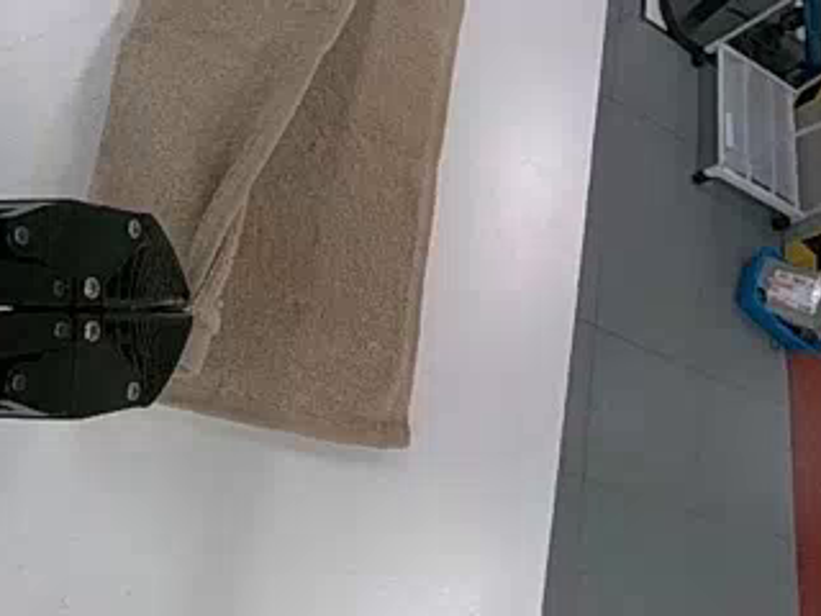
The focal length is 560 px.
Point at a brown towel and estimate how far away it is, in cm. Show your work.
Position in the image: (232, 152)
Edges: (96, 183), (430, 225)
Span in pixels = sqrt((430 - 96)^2 + (225 - 183)^2) = 337 px
Actual span: about 19.8 cm
Depth = focal length * actual span / span in pixels = 560 * 19.8 / 337 = 32.9 cm
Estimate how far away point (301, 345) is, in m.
0.317
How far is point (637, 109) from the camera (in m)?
1.799
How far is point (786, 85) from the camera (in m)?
2.047
